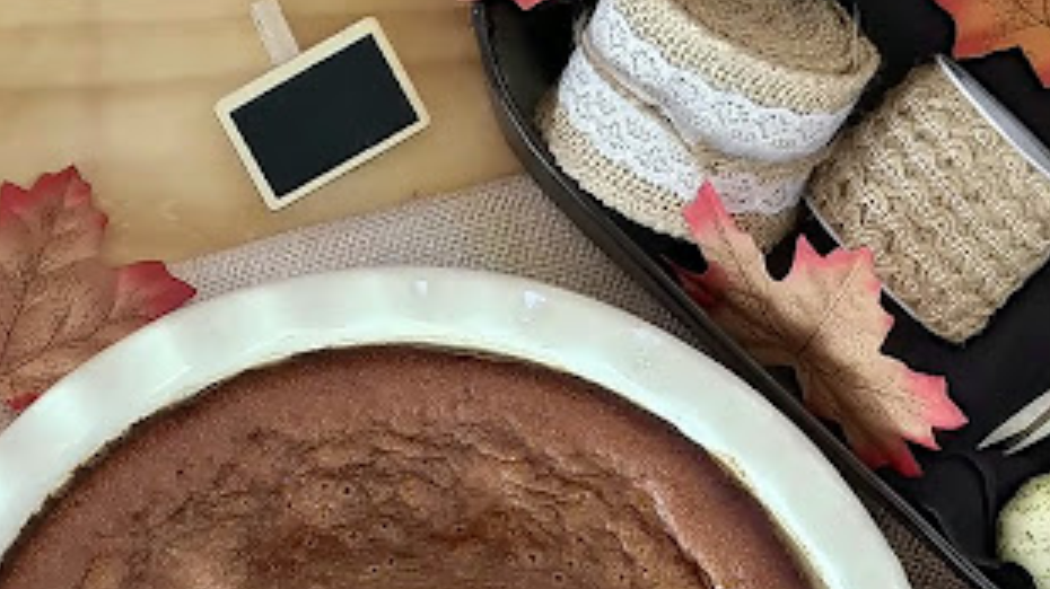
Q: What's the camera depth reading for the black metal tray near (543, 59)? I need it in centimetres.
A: 84.2 centimetres.
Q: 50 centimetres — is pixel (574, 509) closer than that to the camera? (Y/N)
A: N.
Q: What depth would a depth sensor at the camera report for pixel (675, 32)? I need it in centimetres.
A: 76.3 centimetres.
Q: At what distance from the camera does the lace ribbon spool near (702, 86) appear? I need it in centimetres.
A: 76.5 centimetres.
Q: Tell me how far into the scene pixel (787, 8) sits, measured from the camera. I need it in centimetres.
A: 79.5 centimetres.
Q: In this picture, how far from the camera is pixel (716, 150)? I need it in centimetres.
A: 78.2 centimetres.
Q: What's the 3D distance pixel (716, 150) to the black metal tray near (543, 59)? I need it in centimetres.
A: 8.0 centimetres.
